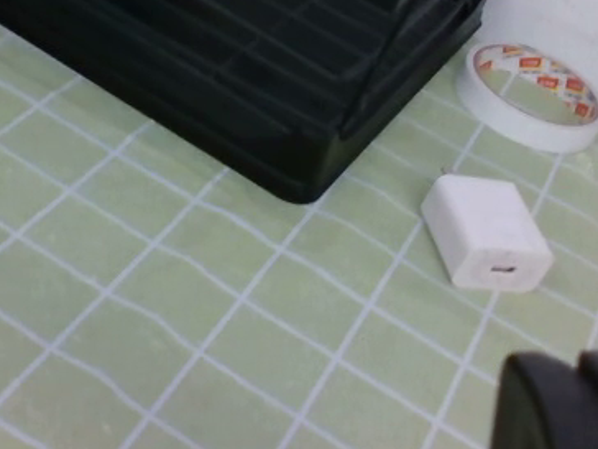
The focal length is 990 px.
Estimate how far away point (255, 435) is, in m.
0.394
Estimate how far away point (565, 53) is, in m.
0.680
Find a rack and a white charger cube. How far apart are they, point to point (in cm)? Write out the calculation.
Rack: at (263, 12), depth ≈ 59.1 cm
White charger cube: at (493, 247), depth ≈ 47.6 cm
Difference across the image ≈ 16.2 cm
Depth difference = 59.1 - 47.6 = 11.5 cm
Straight-line distance = sqrt(difference across the image^2 + depth difference^2) = sqrt(16.2^2 + 11.5^2) = 19.9 cm
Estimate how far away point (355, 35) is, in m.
0.600
